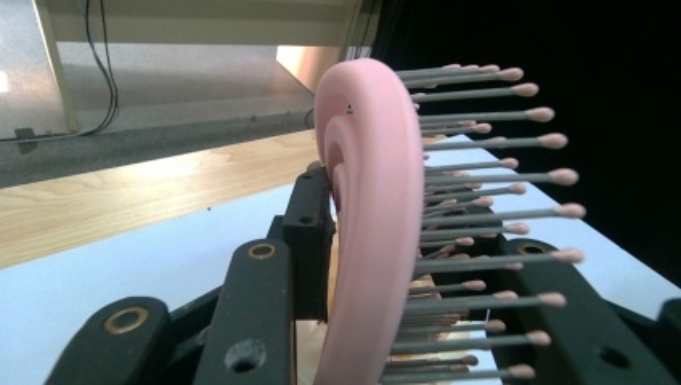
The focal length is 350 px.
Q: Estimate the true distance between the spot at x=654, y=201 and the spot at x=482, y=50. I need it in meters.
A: Around 0.619 m.
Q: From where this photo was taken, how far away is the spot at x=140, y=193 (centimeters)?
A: I'd estimate 31.7 cm.
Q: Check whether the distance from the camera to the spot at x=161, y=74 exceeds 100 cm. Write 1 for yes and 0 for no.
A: 1
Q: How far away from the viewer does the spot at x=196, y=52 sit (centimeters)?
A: 197.8 cm, roughly.
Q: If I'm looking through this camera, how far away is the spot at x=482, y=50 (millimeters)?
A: Estimated at 1086 mm.
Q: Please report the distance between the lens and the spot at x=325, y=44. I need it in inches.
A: Maybe 64.4 in.
